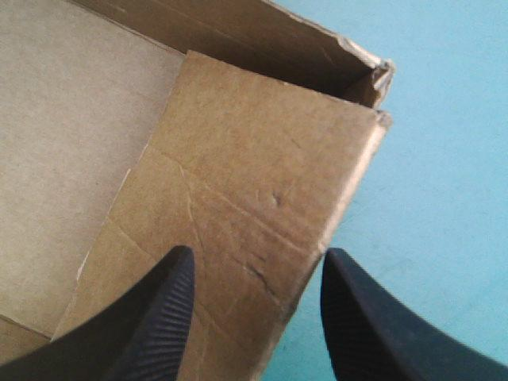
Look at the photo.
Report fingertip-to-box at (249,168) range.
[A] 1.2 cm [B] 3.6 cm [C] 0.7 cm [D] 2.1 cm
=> [B]
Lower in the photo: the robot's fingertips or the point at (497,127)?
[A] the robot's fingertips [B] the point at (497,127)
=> [A]
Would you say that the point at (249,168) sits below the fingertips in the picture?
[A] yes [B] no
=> [B]
